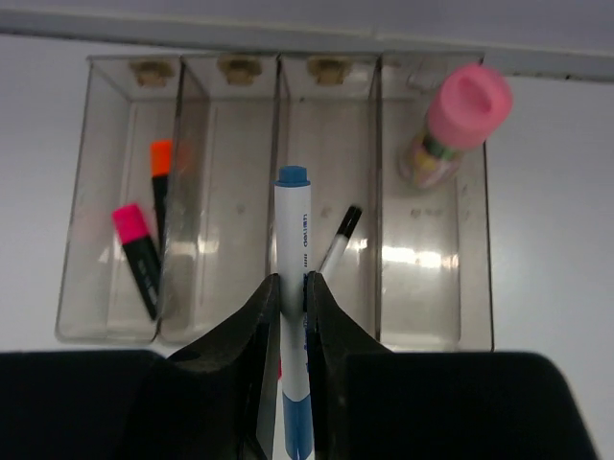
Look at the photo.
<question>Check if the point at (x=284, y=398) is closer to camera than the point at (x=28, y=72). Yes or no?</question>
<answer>Yes.</answer>
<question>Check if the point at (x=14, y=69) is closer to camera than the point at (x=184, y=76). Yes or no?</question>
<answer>No.</answer>
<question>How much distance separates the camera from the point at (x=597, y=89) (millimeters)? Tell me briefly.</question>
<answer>347 mm from the camera.</answer>
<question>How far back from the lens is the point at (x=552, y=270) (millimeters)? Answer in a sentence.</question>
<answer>It's roughly 319 mm from the lens.</answer>
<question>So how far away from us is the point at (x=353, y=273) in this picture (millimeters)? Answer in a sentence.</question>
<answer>It's about 324 mm away.</answer>
